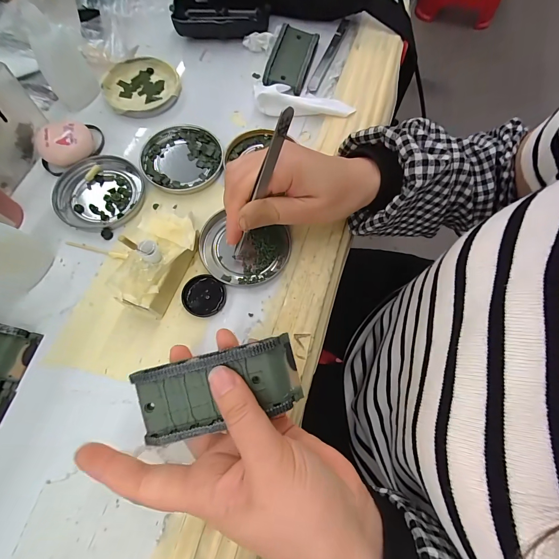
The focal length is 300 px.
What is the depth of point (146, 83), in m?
0.330
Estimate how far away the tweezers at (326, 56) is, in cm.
36.6
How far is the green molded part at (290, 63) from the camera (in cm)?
34.9
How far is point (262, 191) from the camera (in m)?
0.226
